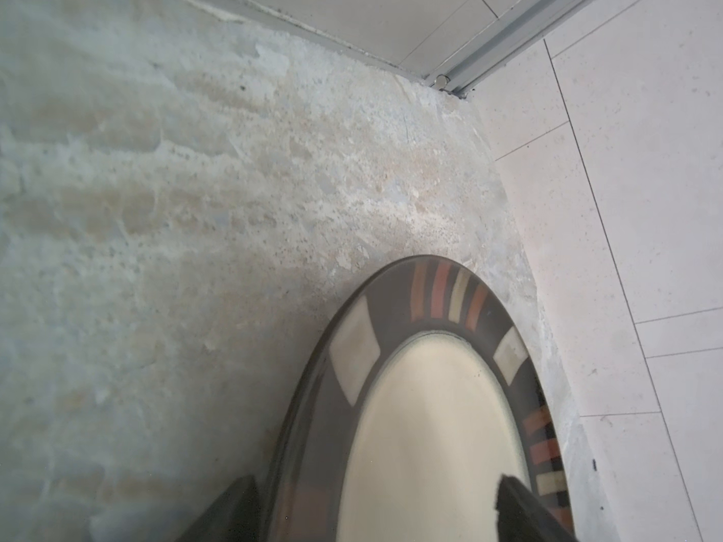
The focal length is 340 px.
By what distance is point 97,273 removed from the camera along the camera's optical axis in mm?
89

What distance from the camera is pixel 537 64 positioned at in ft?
1.197

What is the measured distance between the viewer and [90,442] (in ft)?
0.256

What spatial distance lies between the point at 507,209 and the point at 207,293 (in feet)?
1.071

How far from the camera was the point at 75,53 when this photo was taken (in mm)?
102

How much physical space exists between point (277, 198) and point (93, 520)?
0.103m

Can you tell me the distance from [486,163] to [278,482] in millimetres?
334

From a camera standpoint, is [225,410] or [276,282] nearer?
[225,410]

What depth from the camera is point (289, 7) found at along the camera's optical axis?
0.248 metres

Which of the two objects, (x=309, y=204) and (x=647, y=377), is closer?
(x=309, y=204)

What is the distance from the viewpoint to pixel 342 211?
0.531 ft

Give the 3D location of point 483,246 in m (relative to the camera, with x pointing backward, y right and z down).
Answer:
(-0.280, 0.100, -0.017)

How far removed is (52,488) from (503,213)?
0.355m

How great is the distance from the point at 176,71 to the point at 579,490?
0.413 metres

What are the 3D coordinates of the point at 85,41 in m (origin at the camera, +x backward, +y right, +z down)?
(-0.105, -0.078, -0.060)

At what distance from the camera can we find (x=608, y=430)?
0.384m

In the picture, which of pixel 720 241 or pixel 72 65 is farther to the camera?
pixel 720 241

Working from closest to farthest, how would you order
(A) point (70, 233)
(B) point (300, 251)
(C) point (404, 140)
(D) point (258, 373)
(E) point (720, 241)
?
(A) point (70, 233) < (D) point (258, 373) < (B) point (300, 251) < (C) point (404, 140) < (E) point (720, 241)

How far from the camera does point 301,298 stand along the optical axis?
130mm

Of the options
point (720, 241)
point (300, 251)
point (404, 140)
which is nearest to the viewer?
point (300, 251)

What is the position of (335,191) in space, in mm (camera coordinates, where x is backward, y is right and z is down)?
(-163, -12, -34)

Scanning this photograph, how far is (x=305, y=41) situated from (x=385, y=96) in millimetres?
62

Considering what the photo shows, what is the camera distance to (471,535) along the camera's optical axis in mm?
141
